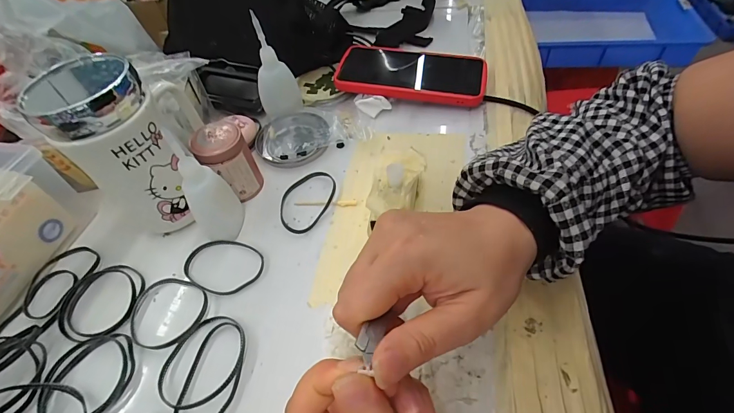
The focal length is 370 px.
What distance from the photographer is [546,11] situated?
111.7cm

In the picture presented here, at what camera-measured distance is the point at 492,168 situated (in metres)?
0.23

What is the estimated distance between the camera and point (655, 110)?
0.920 ft

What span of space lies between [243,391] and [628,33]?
1.33 m

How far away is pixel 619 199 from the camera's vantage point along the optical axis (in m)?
0.26

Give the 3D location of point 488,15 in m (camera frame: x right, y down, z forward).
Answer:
(0.172, -0.271, 0.522)

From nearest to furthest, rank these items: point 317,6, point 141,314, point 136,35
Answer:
point 141,314 < point 136,35 < point 317,6

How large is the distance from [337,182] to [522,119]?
20.4cm

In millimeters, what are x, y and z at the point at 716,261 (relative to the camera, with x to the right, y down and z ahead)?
(375, 59, 395)

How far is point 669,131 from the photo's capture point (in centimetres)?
27.3

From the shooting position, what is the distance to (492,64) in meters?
0.44

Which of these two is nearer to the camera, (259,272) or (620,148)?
(620,148)

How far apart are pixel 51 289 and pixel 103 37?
271 millimetres

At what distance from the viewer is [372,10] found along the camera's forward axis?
58.9cm

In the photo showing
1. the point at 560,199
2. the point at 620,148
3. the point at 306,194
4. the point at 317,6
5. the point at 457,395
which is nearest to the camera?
the point at 560,199

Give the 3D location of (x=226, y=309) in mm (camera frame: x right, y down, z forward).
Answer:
(-108, 80, 284)

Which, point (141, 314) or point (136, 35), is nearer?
point (141, 314)

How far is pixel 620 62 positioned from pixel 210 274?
1046 millimetres

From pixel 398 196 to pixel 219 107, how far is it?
0.27 meters

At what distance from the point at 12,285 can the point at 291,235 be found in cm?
22.8

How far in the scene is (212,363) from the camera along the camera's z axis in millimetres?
255

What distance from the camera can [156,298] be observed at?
0.30 meters

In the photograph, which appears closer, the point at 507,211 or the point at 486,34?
the point at 507,211
